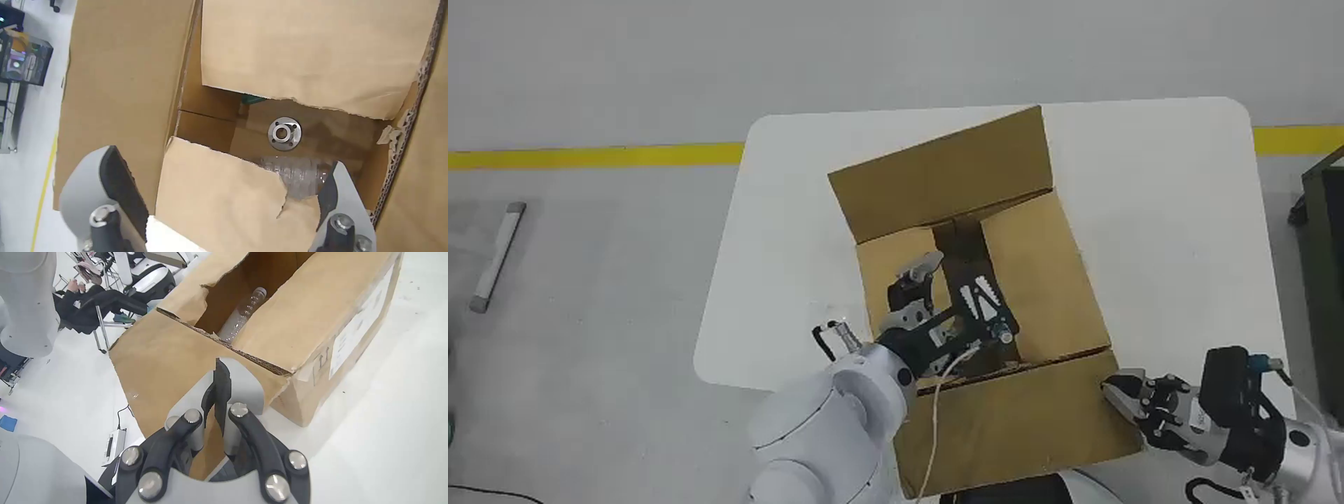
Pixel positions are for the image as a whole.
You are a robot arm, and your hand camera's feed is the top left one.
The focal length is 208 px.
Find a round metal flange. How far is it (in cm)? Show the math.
Position in the image: (284, 133)
Opposite edges: (284, 116), (284, 151)
Apparent size = 151 - 116 = 35 px
Real size: about 5.8 cm
Distance = focal length * real size / apparent size = 208 * 5.8 / 35 = 34.5 cm
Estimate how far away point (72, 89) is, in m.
0.227
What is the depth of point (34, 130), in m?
2.404
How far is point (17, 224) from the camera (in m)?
2.825
